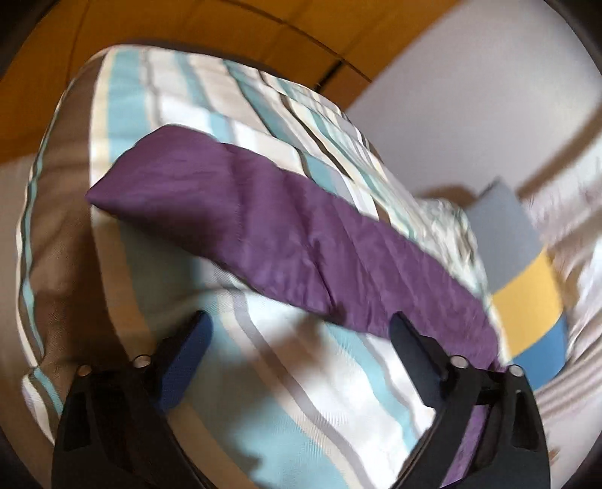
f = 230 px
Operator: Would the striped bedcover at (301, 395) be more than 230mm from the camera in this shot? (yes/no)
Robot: No
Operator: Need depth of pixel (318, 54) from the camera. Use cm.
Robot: 82.4cm
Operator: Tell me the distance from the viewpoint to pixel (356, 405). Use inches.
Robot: 5.0in
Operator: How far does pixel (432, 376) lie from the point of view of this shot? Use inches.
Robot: 2.6in
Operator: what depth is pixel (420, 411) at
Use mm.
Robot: 148mm
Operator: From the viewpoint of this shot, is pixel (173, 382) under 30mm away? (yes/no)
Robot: No
